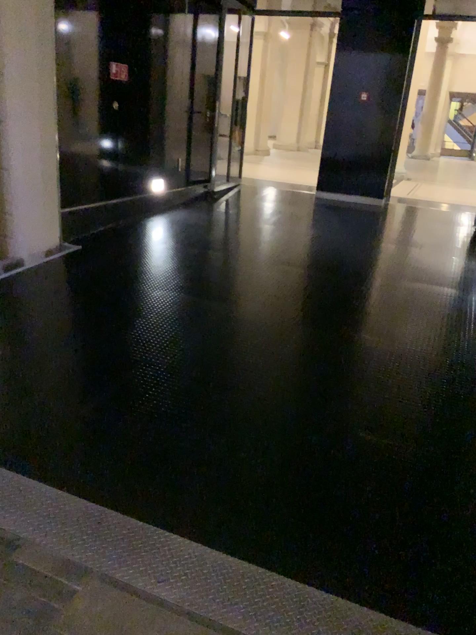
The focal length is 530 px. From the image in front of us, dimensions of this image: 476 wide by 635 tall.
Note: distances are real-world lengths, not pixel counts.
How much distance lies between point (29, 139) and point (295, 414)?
11.7 feet

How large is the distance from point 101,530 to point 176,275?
2809 mm

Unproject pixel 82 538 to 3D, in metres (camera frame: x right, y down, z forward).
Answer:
(-0.57, 0.83, 1.92)

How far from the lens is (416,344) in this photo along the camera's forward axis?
11.6ft

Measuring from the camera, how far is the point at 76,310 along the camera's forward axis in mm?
3756

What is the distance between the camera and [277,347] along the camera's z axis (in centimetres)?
344

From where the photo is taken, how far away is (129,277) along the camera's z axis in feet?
14.5

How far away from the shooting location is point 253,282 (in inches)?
175

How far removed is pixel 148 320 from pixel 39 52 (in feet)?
8.47

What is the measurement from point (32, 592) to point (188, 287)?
9.27 ft

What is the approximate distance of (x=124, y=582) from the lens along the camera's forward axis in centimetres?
176

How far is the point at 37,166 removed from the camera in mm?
4785

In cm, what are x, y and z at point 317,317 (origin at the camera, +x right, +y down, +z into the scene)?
(59, 5, 388)

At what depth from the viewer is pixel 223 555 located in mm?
1889

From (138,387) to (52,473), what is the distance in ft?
2.51

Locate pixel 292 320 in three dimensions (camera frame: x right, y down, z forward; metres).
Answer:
(0.40, 0.07, 3.83)

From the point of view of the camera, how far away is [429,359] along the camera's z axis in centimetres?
337

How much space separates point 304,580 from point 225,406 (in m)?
1.09
